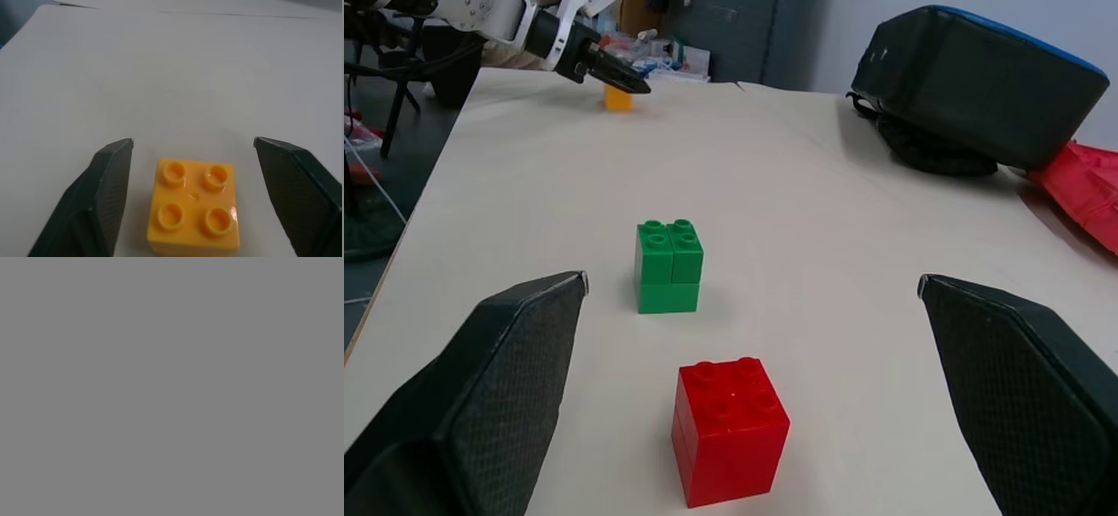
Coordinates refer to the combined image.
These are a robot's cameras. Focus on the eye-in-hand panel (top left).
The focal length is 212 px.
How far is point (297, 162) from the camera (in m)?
0.068
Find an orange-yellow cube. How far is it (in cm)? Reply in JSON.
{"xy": [193, 204], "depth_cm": 8.2}
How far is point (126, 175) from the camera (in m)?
0.079
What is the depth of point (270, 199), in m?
0.080
